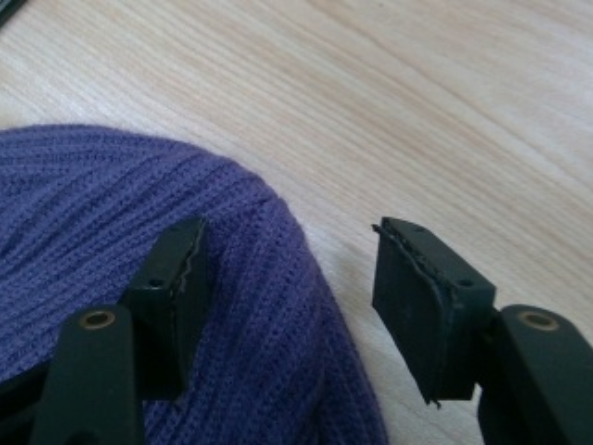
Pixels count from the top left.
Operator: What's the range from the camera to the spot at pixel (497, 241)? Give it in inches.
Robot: 5.2 in.
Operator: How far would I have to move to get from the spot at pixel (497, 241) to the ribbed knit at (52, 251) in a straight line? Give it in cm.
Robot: 12.9 cm.
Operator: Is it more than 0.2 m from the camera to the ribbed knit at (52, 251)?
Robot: No.
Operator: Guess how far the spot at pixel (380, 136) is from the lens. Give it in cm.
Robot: 13.7 cm.
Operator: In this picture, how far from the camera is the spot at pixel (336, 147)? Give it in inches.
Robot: 5.3 in.
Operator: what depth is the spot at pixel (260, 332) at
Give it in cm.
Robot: 9.3 cm.
